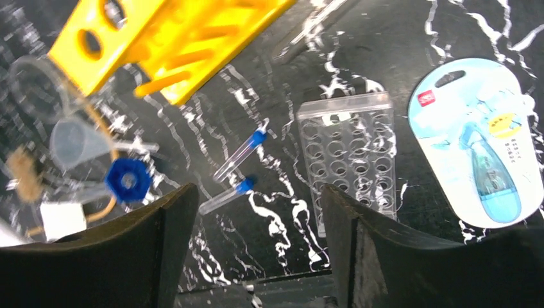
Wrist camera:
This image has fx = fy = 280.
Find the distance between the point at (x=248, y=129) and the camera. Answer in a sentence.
The camera is separated from the point at (x=248, y=129) by 292 millimeters.
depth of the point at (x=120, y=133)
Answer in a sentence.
The photo places the point at (x=120, y=133) at a depth of 337 millimeters.
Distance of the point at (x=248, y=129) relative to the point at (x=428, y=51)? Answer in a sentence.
The distance separating the point at (x=428, y=51) and the point at (x=248, y=129) is roughly 175 millimeters.
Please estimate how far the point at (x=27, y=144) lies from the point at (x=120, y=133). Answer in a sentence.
The Euclidean distance from the point at (x=27, y=144) to the point at (x=120, y=133) measures 169 millimeters.
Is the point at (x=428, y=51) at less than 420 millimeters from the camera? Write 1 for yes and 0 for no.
1
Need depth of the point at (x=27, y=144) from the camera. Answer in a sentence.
The depth at the point at (x=27, y=144) is 389 millimeters.
